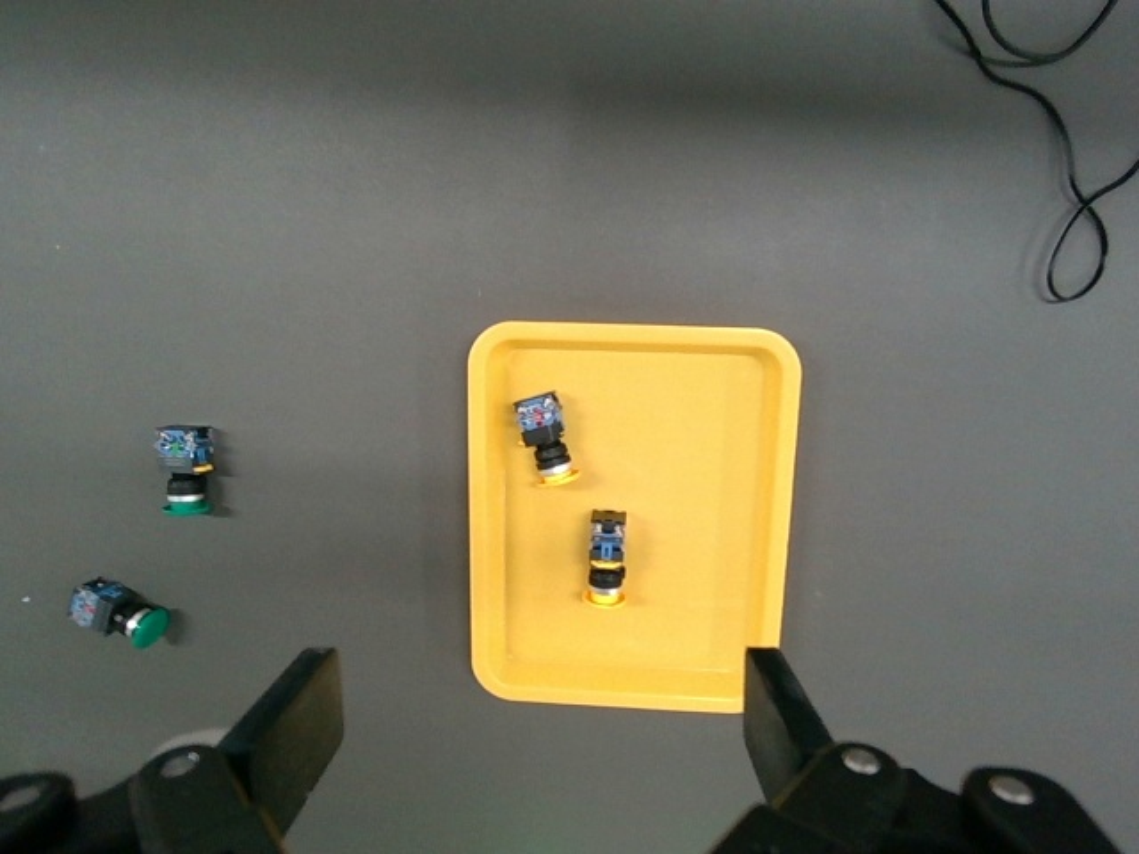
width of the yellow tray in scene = 10.5 in
